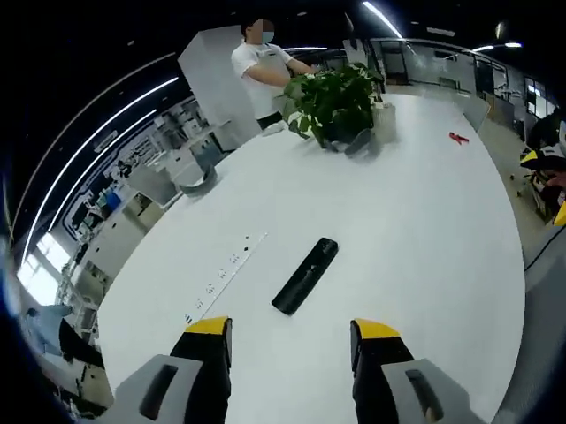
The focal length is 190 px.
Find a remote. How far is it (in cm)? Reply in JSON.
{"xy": [305, 275], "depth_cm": 30.6}
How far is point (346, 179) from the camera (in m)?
0.457
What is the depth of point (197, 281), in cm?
37.8
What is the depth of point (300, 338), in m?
0.243
